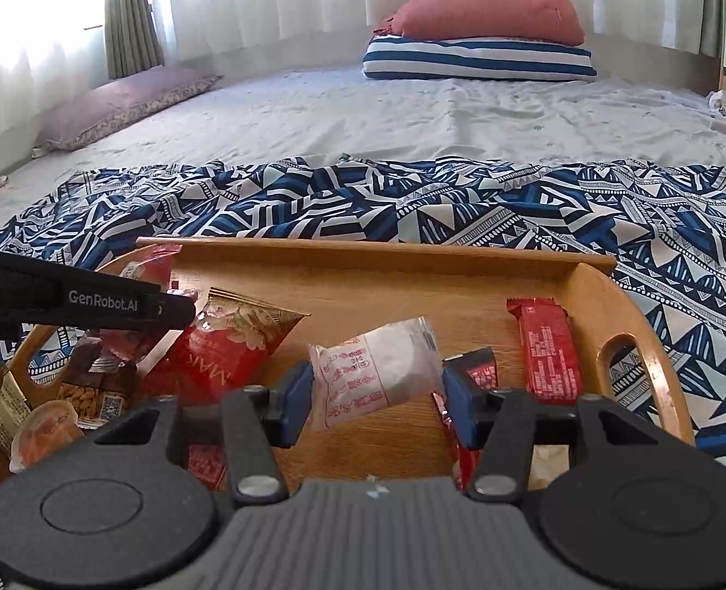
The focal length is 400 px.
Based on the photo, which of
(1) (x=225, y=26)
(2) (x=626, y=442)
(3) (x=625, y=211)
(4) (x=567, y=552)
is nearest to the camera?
(4) (x=567, y=552)

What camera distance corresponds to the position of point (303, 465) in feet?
0.557

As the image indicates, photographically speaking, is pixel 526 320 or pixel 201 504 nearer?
pixel 201 504

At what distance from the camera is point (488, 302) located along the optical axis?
24.1cm

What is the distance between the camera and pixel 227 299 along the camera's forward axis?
215mm

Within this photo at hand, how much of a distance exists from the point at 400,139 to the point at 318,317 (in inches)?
15.05

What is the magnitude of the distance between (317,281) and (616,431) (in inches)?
8.77

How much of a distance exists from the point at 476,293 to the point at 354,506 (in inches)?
8.28

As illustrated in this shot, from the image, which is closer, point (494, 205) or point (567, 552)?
point (567, 552)

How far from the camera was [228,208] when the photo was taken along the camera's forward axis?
15.54 inches

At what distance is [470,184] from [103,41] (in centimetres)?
169.1

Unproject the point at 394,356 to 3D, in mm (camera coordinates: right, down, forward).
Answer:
(12, 22, 147)

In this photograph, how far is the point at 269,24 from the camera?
1.259 metres

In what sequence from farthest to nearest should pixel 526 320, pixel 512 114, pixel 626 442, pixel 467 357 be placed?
pixel 512 114, pixel 526 320, pixel 467 357, pixel 626 442

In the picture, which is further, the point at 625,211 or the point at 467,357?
the point at 625,211

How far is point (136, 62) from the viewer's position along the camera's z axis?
1.254m

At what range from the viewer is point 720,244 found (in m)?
0.244

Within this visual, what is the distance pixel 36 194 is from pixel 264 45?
3.487 ft

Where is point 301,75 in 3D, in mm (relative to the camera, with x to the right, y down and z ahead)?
(-212, -724, 1199)

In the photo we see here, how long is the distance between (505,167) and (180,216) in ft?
1.157

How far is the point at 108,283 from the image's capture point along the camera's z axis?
0.395 ft

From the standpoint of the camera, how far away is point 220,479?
15.3cm

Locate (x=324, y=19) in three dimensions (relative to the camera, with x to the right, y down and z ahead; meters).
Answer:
(-0.151, -0.992, 1.223)
